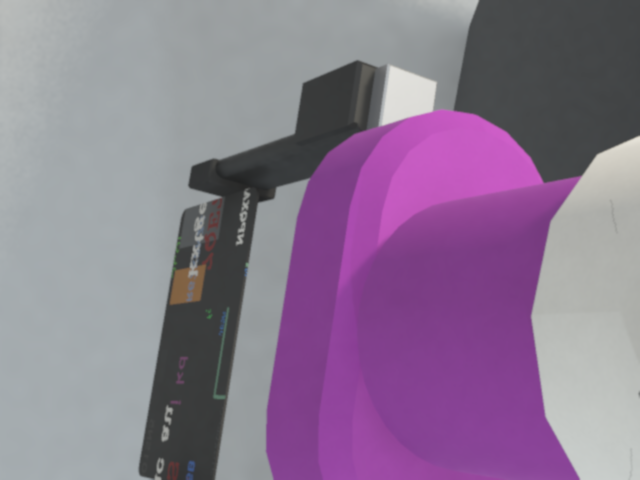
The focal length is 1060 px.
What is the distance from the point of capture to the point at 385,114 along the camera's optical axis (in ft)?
0.789

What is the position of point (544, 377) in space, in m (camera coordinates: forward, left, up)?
(0.145, -0.031, -0.019)

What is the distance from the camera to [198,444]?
11.77 inches

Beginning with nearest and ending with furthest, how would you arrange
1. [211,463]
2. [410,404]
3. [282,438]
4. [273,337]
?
1. [410,404]
2. [282,438]
3. [211,463]
4. [273,337]

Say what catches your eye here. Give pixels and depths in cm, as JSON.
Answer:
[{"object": "card", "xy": [199, 339], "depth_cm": 31.4}]

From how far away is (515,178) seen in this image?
0.219 metres

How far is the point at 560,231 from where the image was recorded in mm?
147

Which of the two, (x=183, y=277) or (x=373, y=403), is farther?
(x=183, y=277)

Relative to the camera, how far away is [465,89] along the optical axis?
1.618 meters

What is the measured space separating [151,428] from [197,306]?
1.67 inches

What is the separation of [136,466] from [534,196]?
4.282 feet

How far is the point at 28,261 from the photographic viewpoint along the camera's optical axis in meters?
1.526

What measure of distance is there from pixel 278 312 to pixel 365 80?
4.254ft

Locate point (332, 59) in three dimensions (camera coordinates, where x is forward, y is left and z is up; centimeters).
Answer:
(174.9, -2.1, 29.7)

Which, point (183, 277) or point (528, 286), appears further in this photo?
point (183, 277)

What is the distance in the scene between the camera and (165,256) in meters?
1.553

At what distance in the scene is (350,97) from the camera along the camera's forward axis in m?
0.245

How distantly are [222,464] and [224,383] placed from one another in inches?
45.82
